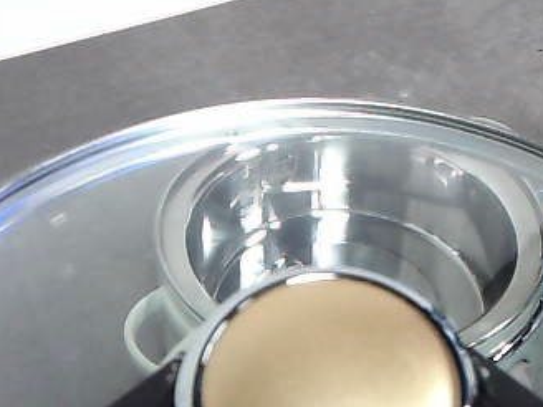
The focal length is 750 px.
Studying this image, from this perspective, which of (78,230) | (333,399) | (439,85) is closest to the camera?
(333,399)

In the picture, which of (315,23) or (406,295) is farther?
(315,23)

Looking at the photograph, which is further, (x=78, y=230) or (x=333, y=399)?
(x=78, y=230)

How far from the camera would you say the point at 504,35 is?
857 millimetres

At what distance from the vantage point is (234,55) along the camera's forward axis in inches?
33.24

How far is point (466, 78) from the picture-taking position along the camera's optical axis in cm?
79.5

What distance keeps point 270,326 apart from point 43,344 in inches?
16.80

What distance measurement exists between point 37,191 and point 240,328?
9.5cm

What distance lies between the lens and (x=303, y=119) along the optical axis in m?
0.200

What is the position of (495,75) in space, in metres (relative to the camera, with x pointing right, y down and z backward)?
(0.241, -0.138, -0.796)

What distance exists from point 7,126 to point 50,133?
45mm

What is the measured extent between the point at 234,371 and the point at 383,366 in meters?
0.020

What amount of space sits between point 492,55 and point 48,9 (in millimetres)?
490

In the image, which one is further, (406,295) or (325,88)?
(325,88)

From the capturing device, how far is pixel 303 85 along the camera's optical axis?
79.4 cm

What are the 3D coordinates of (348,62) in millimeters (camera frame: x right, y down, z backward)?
(85, -156, -825)

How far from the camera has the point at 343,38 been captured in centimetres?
86.2

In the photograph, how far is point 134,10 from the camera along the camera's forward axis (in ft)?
2.944

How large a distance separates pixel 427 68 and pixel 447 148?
2.082 feet

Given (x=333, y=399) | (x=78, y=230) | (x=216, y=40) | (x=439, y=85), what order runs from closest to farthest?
(x=333, y=399) < (x=78, y=230) < (x=439, y=85) < (x=216, y=40)

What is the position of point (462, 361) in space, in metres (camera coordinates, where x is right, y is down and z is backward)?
(0.027, 0.022, -0.103)

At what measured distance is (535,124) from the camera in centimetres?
73.2

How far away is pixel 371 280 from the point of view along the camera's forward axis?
11.2 cm
